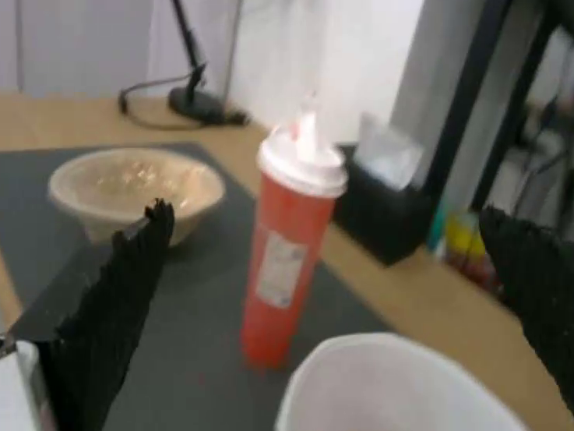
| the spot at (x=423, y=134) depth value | 93.1 centimetres |
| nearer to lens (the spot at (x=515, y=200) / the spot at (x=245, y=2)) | The spot at (x=245, y=2) |
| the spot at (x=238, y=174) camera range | 78.8 centimetres |
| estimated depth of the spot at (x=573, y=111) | 208.4 centimetres |
